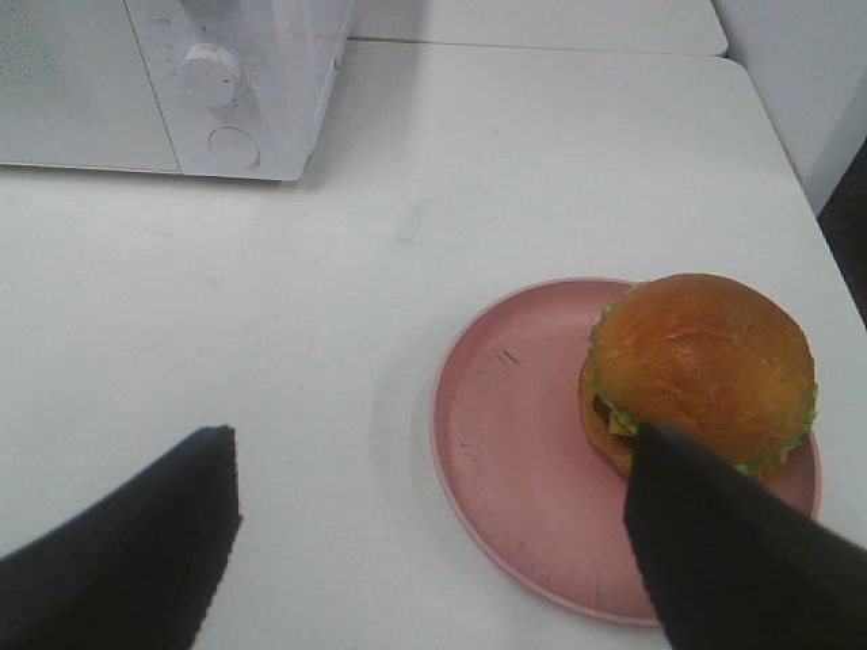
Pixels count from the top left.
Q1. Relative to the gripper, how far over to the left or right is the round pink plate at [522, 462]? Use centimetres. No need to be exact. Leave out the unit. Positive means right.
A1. 6

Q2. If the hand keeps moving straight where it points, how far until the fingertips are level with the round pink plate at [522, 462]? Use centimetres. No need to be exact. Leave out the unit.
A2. 23

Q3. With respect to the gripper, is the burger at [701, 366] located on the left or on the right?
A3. right

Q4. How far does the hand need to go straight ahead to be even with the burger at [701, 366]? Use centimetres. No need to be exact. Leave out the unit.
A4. 18

